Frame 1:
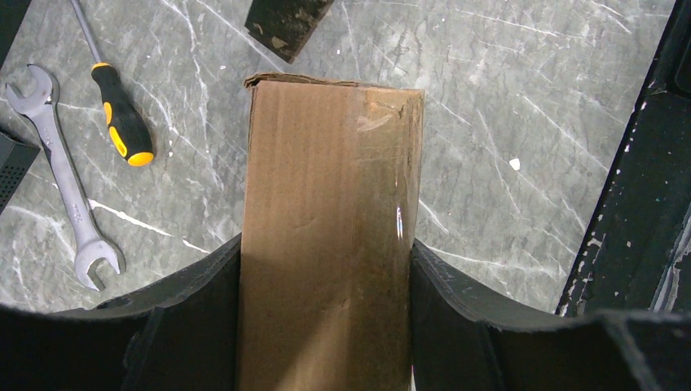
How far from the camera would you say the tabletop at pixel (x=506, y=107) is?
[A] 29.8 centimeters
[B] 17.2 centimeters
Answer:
A
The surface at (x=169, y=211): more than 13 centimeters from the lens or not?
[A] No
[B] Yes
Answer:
B
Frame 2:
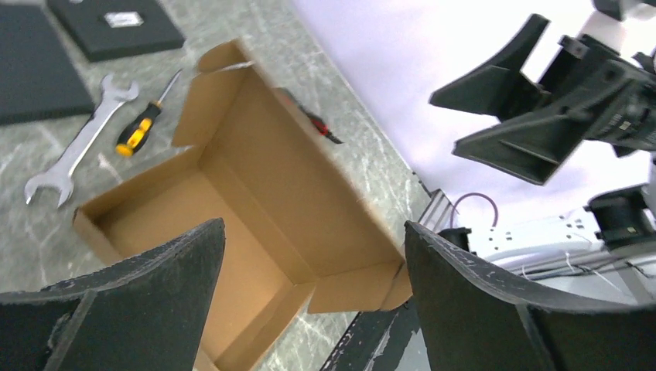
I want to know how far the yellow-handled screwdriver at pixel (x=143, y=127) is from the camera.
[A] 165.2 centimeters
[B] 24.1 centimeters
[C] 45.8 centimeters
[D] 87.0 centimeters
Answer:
C
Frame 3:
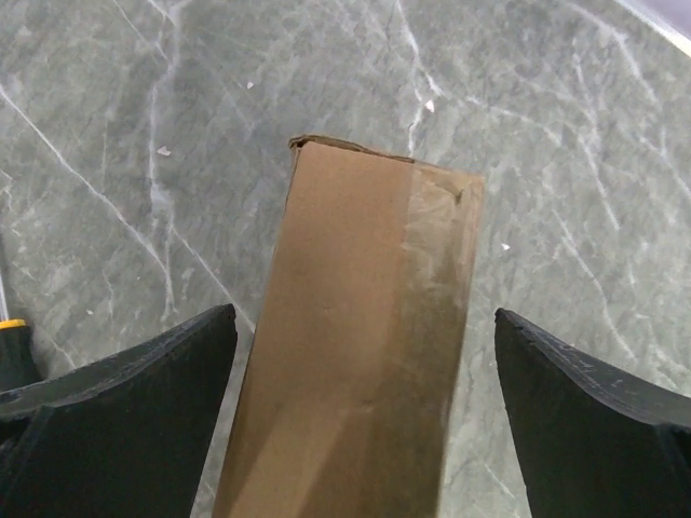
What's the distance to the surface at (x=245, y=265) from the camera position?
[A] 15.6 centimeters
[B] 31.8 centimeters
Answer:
B
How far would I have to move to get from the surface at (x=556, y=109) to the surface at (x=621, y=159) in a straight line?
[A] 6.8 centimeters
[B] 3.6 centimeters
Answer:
A
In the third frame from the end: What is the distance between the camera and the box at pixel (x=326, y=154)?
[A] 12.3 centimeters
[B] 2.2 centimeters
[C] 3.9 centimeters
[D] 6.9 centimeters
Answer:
A
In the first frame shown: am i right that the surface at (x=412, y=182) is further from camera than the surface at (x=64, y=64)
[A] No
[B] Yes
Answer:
A
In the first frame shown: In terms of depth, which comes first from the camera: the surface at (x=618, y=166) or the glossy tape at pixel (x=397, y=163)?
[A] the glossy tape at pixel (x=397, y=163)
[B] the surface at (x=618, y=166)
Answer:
A
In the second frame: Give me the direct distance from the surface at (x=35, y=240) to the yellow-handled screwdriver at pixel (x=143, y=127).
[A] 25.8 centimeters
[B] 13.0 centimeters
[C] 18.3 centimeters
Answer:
C
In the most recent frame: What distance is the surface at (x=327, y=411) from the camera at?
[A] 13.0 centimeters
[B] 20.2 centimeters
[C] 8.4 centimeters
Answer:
A
